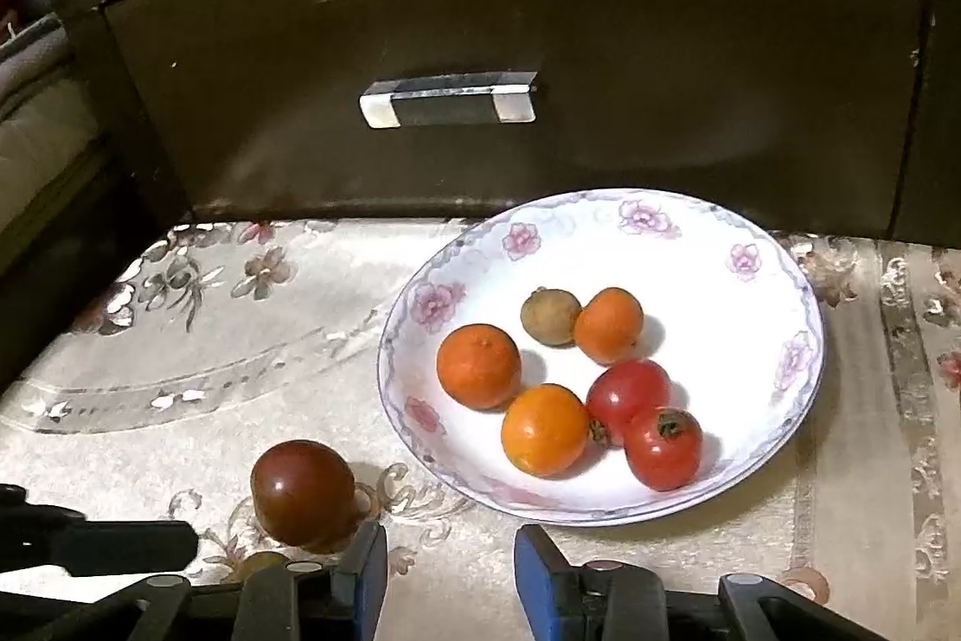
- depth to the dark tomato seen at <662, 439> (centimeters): 20.1
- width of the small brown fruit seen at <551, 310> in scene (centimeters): 2.3
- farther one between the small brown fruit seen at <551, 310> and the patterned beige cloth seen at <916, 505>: small brown fruit
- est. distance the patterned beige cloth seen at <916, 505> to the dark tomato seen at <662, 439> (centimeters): 11.0
